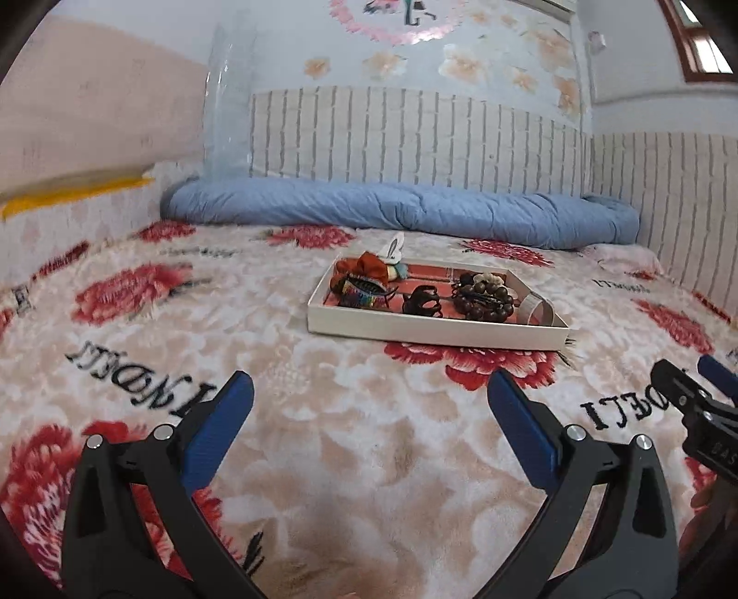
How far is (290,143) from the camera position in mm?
1203

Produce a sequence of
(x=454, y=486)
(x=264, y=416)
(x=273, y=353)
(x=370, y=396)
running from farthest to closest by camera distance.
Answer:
(x=273, y=353) → (x=370, y=396) → (x=264, y=416) → (x=454, y=486)

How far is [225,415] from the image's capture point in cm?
8.3

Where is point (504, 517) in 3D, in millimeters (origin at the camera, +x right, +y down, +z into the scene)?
(85, 140, 121)

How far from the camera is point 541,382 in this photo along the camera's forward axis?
259 mm

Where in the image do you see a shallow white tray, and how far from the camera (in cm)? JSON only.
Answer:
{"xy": [438, 332], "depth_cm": 31.0}

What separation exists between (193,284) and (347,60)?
1.27 metres

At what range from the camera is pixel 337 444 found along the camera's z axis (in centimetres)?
18.7

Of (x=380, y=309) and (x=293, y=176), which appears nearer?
(x=380, y=309)

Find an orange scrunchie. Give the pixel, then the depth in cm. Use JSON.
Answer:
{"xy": [369, 266], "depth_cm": 42.1}

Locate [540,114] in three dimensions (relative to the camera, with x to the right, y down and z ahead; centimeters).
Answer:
(89.5, -93.2, 106.4)

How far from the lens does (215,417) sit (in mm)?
76

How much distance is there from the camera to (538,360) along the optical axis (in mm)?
299

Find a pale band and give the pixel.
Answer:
(537, 310)

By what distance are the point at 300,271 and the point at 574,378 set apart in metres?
0.46

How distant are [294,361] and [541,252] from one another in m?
0.91

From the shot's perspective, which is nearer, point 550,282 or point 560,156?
point 550,282

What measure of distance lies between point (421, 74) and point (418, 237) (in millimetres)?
903

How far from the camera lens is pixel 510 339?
1.012 ft

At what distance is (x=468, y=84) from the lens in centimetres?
104.7

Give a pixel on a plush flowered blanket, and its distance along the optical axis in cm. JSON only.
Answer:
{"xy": [322, 437], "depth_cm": 19.1}

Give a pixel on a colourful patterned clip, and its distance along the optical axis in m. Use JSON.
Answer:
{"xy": [364, 292], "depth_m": 0.380}
